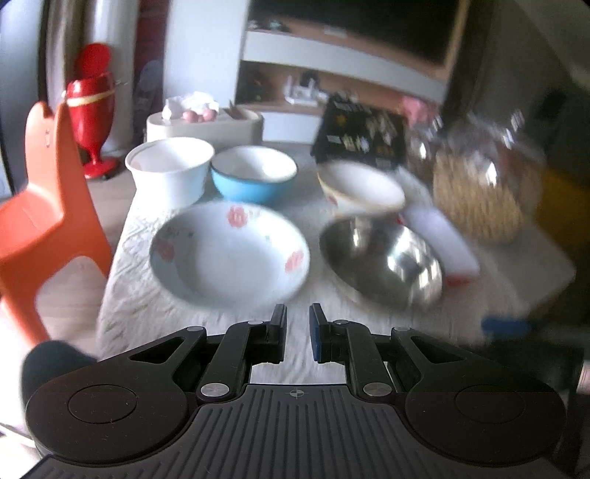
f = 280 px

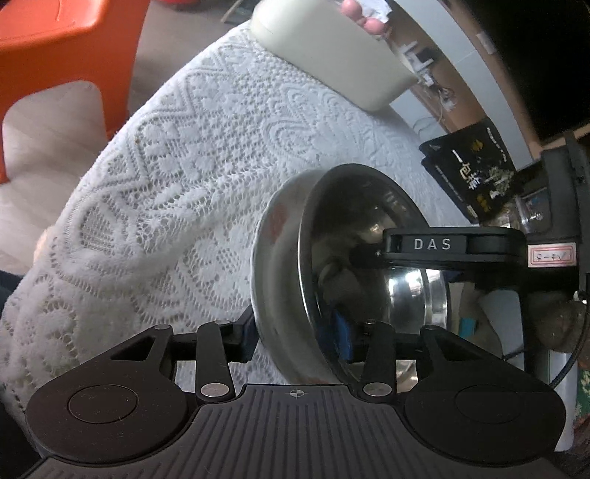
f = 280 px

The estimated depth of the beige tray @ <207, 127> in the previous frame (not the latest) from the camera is four hundred fifty-eight millimetres.
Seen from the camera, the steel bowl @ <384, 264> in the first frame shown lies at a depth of three hundred seventy-seven millimetres.
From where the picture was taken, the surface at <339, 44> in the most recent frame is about two hundred sixty-six millimetres away.
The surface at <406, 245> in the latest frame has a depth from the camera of one hundred forty-three millimetres.
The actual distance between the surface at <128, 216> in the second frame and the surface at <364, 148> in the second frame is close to two hundred eighty-eight millimetres.
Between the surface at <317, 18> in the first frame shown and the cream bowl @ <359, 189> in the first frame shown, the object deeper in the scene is the surface at <317, 18> in the first frame shown.
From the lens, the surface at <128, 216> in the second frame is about one hundred thirty-nine millimetres away.
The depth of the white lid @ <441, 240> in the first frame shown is four hundred seventy millimetres.
